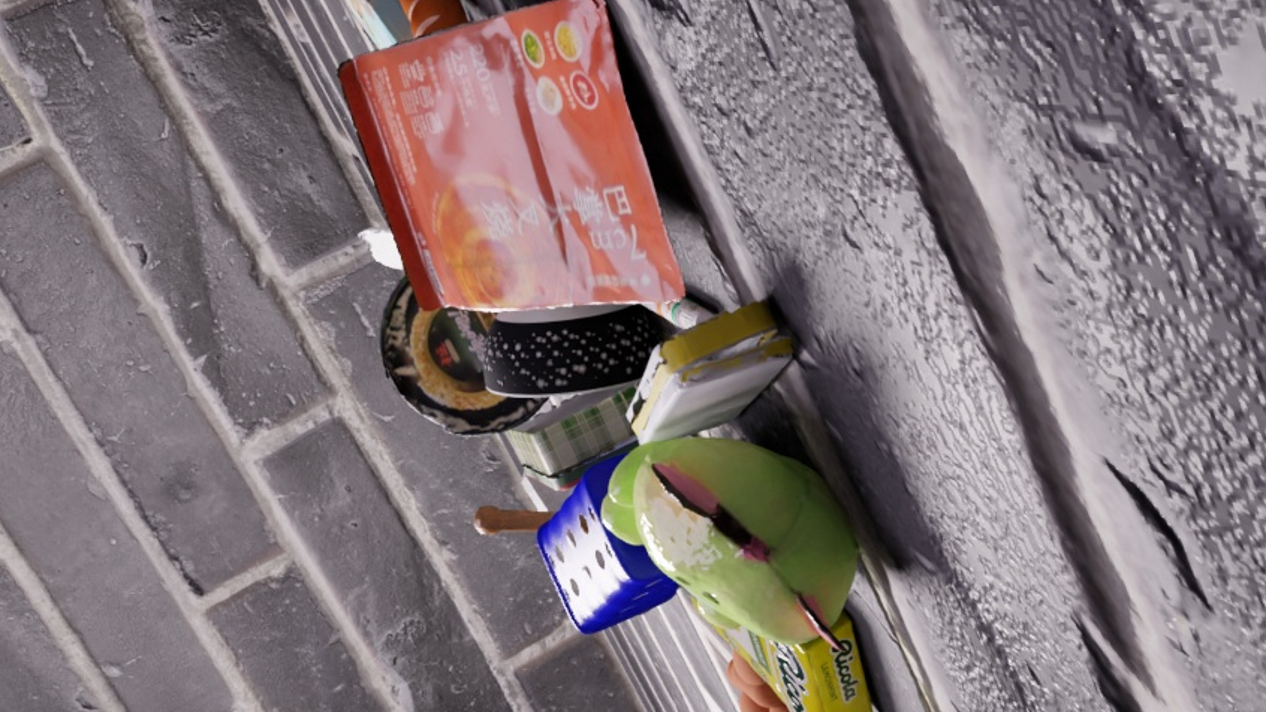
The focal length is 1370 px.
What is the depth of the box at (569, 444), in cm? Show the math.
Edges: (506, 441), (635, 389)
Actual size ≈ 10.2 cm
Size in the image = √((635 − 506)² + (441 − 389)²) = 139 px
Depth = focal length × actual size ÷ size in the image = 1370 × 10.2 ÷ 139 = 100.5 cm
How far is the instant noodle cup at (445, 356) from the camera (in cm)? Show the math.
Edges: (391, 292), (518, 426)
Actual size ≈ 14.2 cm
Size in the image = √((518 − 391)² + (426 − 292)²) = 185 px
Depth = focal length × actual size ÷ size in the image = 1370 × 14.2 ÷ 185 = 105.2 cm
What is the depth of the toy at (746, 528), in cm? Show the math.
Edges: (615, 467), (852, 585)
Actual size ≈ 14.5 cm
Size in the image = √((852 − 615)² + (585 − 467)²) = 265 px
Depth = focal length × actual size ÷ size in the image = 1370 × 14.5 ÷ 265 = 75.0 cm
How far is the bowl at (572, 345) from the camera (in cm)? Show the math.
Edges: (479, 358), (666, 336)
Actual size ≈ 12.5 cm
Size in the image = √((666 − 479)² + (358 − 336)²) = 188 px
Depth = focal length × actual size ÷ size in the image = 1370 × 12.5 ÷ 188 = 91.1 cm
